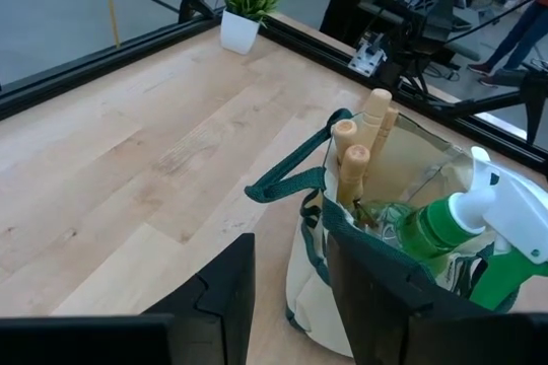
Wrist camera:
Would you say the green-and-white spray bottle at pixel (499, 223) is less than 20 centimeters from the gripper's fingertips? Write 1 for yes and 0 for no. 1
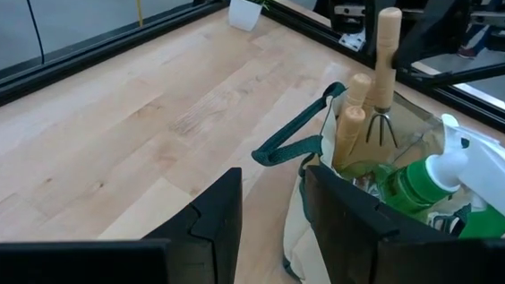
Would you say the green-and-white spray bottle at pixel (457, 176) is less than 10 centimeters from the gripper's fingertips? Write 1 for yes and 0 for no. 0
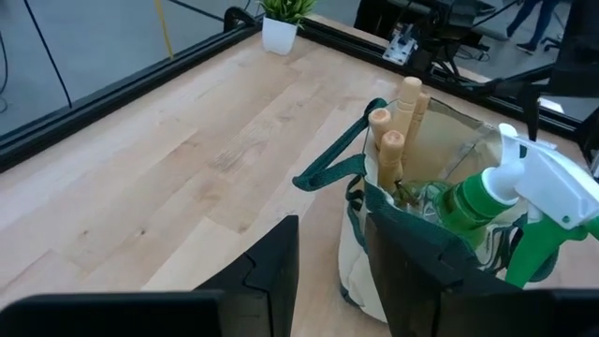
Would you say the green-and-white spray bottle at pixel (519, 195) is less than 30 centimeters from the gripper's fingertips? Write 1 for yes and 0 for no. 1
